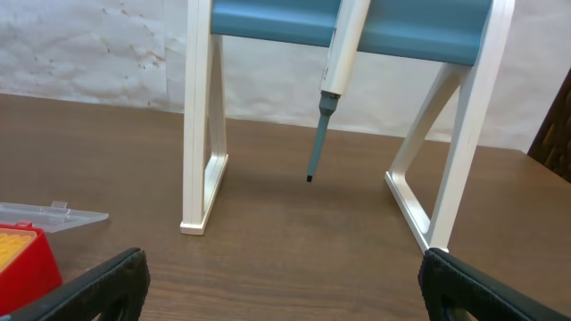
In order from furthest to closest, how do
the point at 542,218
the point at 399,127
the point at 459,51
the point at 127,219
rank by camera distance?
the point at 399,127 > the point at 542,218 > the point at 127,219 > the point at 459,51

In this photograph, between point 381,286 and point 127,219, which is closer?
point 381,286

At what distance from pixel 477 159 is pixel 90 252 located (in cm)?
66.6

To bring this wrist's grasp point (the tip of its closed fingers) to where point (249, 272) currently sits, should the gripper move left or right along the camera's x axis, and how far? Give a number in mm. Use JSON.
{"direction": "left", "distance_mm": 35}

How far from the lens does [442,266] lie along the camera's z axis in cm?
8.5

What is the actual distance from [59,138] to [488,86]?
599 millimetres

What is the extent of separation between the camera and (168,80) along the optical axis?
58.9cm

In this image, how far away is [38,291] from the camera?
0.777ft

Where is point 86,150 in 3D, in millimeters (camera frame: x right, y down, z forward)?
(-308, -19, 455)

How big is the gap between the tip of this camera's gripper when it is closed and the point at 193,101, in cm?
22.8

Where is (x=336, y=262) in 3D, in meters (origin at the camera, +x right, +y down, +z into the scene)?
(0.058, 0.110, 0.319)

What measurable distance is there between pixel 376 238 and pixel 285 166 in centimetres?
18.9

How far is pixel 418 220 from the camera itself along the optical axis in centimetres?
37.2

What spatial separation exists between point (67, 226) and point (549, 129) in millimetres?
905

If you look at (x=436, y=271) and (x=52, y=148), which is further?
(x=52, y=148)

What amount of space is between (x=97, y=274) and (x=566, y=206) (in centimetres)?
64.0

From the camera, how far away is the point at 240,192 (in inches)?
16.12

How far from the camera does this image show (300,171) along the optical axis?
0.471 metres

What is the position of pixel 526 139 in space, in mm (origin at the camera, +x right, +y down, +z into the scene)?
(543, -51, 648)

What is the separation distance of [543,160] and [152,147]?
2.806ft

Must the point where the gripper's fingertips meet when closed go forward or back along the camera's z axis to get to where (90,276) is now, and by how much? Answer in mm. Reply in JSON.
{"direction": "back", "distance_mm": 26}

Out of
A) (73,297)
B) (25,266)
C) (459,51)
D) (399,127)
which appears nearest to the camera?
(73,297)

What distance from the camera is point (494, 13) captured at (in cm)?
26.5

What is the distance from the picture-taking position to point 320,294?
28.2 centimetres

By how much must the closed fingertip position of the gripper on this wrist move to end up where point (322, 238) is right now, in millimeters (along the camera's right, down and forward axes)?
(46, 60, 248)

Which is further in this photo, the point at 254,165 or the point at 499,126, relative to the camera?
the point at 499,126

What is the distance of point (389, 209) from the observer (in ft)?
1.353
